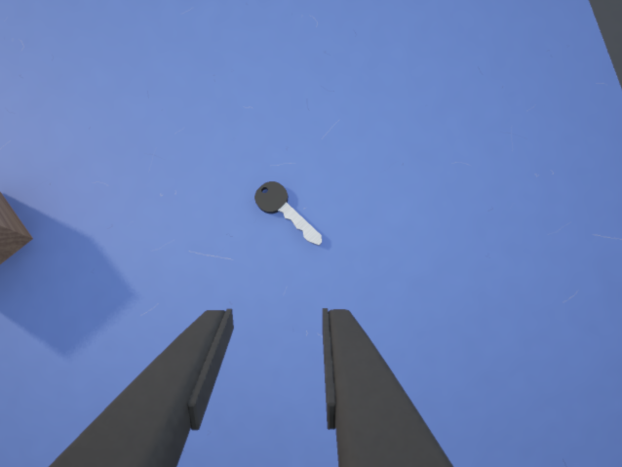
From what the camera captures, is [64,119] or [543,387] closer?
[543,387]

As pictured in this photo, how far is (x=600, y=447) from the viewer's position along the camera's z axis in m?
0.161

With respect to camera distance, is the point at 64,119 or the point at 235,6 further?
the point at 235,6

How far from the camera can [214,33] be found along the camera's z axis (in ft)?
0.857

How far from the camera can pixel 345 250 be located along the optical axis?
0.658ft

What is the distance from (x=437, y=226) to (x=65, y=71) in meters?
0.276

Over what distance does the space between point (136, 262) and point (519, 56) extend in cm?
27.0

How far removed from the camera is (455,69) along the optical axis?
23.5 centimetres

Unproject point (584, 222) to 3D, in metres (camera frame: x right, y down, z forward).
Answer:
(0.147, -0.006, 0.195)

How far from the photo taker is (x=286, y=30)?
0.843ft

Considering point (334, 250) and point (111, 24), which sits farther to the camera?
point (111, 24)

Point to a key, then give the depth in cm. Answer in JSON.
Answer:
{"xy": [281, 205], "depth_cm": 20.9}

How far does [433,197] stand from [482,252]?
0.040m

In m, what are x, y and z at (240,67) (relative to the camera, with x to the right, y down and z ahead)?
(-0.048, -0.113, 0.249)

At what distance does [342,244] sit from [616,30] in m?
1.513

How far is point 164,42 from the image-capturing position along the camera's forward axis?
26.2cm

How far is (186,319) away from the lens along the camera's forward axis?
0.195 m

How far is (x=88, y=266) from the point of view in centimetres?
20.9
